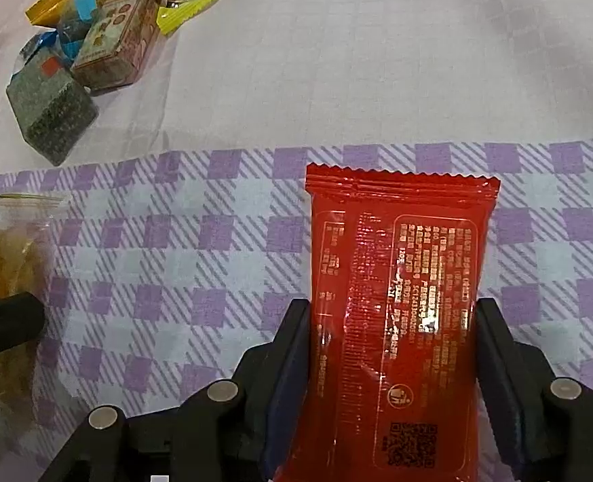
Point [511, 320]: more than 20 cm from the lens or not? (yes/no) no
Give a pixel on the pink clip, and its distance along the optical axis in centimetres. not found
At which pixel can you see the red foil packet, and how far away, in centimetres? [395, 326], 9.3 cm
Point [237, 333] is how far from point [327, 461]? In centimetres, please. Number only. 5.0
